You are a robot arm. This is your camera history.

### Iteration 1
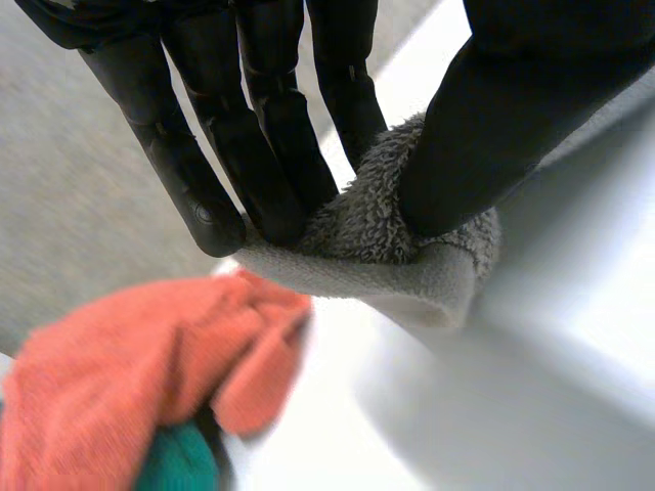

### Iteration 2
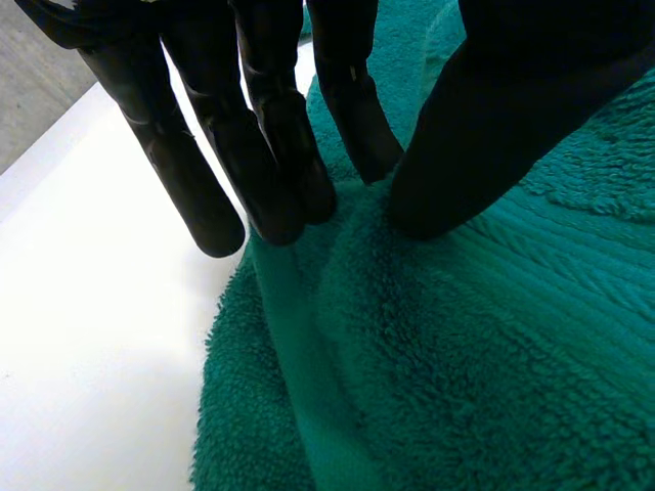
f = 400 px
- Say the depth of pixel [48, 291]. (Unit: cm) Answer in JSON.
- {"answer_cm": 24.0}
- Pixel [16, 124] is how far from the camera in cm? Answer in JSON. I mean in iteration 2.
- {"answer_cm": 49.7}
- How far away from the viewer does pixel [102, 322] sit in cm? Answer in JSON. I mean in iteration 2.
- {"answer_cm": 19.6}
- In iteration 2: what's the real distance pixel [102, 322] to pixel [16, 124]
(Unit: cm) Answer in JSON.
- {"answer_cm": 45.2}
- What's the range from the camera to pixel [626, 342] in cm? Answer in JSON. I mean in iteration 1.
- {"answer_cm": 16.6}
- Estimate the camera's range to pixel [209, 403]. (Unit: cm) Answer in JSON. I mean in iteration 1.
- {"answer_cm": 29.6}
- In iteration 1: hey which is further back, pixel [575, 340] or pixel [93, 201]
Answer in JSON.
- {"answer": "pixel [93, 201]"}
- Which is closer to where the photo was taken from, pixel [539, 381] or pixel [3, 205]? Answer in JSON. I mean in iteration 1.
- {"answer": "pixel [539, 381]"}
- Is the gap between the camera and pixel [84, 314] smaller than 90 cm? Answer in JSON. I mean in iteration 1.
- {"answer": true}
